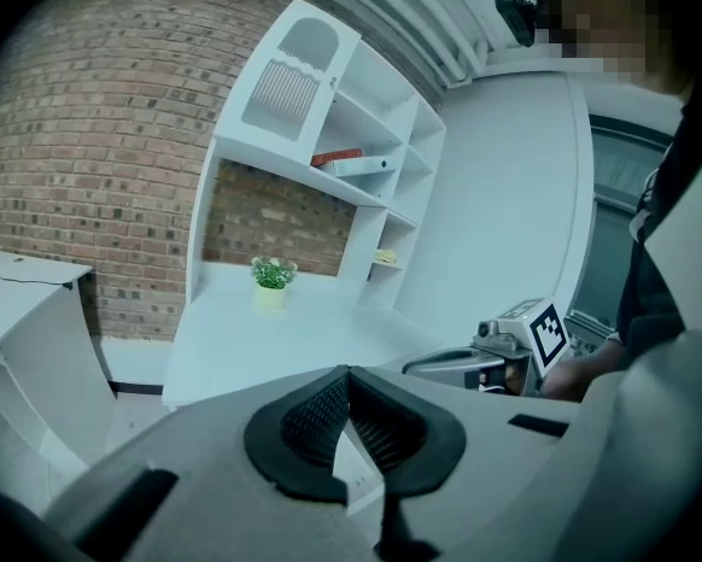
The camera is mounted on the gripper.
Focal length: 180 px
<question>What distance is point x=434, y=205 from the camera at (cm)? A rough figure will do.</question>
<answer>117 cm</answer>
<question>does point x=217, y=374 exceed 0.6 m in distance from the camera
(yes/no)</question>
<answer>no</answer>
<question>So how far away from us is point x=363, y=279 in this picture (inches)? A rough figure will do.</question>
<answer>34 in</answer>
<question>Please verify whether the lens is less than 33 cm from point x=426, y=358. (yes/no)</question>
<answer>yes</answer>
